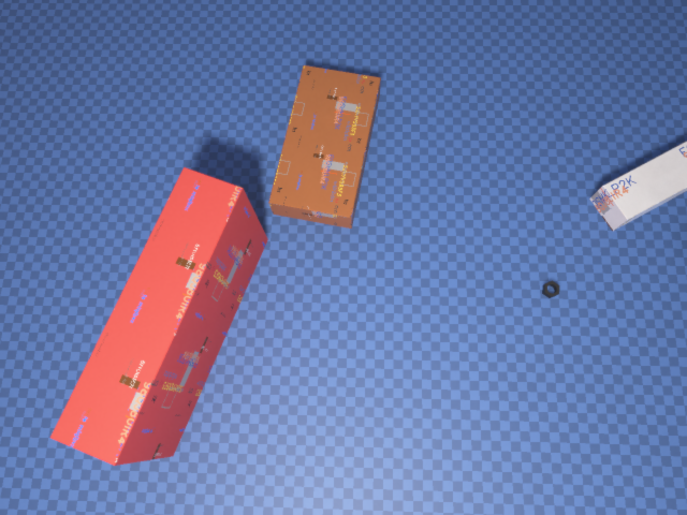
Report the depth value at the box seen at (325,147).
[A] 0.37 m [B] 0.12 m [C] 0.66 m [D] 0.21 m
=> [C]
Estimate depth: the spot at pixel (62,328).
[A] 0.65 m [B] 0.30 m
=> [A]
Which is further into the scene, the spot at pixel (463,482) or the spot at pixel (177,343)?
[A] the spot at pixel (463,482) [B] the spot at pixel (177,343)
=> [A]
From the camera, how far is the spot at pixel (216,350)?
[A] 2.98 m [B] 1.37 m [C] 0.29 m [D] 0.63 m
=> [D]
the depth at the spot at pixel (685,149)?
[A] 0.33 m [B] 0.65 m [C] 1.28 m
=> [B]
